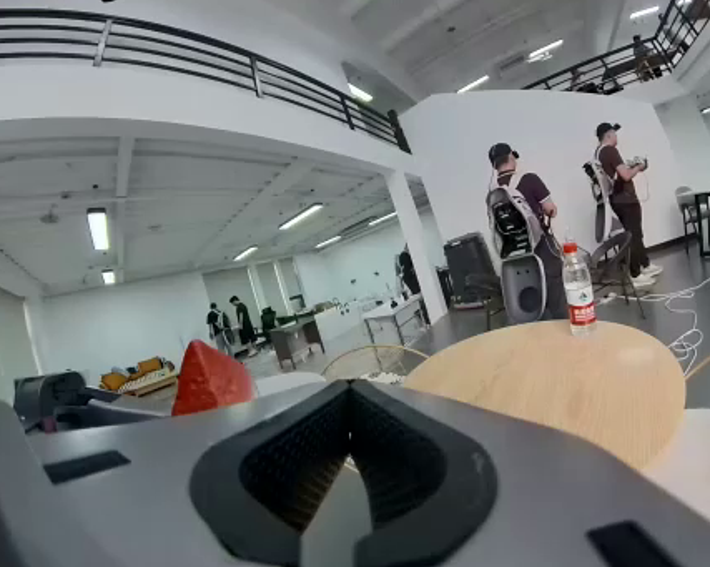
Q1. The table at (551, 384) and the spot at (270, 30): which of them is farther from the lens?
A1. The spot at (270, 30)

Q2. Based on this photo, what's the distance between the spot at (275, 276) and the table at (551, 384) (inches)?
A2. About 234.8 inches

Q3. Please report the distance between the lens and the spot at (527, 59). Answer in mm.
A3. About 3467 millimeters

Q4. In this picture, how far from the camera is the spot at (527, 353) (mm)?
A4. About 520 millimeters

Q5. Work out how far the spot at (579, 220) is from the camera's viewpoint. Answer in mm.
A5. About 2587 millimeters

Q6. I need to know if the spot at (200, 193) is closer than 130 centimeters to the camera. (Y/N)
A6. N

